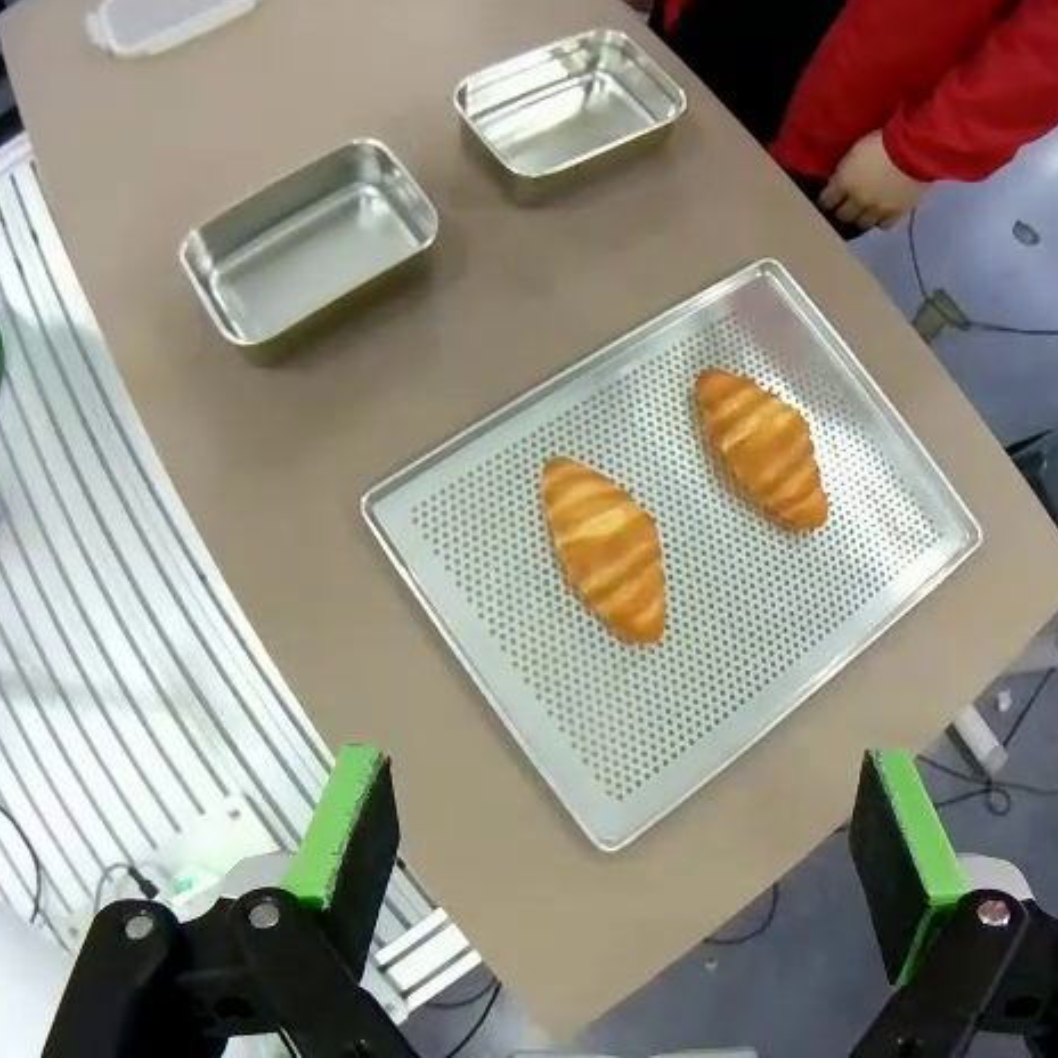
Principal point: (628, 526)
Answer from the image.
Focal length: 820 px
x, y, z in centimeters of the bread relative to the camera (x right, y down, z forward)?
(-1.8, 1.5, 55.4)
